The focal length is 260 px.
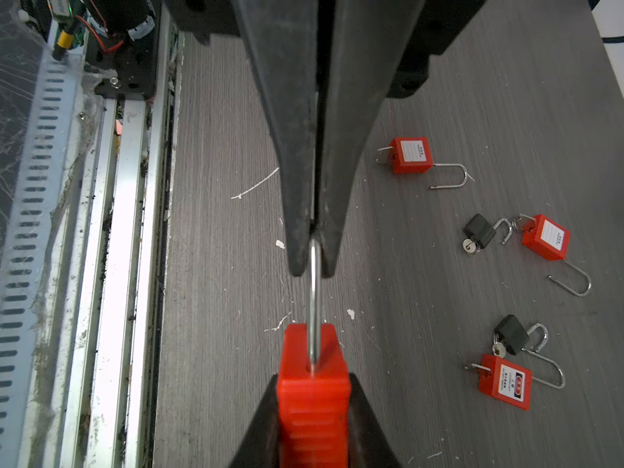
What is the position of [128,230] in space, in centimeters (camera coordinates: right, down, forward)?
(-18.8, -0.3, 27.0)

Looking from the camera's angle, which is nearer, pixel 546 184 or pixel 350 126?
pixel 350 126

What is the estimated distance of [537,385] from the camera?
301 millimetres

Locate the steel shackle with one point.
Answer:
(313, 291)

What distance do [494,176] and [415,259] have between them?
0.567ft

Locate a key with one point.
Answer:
[381, 156]

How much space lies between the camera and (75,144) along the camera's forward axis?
27.9 cm

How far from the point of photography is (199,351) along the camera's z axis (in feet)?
0.835

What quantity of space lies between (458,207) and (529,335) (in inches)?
6.53

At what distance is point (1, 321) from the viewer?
0.760ft

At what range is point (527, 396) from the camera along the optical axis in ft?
0.902

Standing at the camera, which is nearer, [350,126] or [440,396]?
[350,126]

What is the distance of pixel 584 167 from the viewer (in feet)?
1.301

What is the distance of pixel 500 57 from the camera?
1.393ft

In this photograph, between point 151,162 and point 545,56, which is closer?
point 151,162

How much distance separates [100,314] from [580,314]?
0.552 meters

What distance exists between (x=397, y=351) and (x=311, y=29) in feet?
0.963

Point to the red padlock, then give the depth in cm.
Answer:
(312,352), 8.0 cm

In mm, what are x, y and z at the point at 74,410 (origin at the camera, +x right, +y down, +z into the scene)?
(-205, 143, 226)

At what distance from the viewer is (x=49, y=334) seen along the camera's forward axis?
23.5 cm
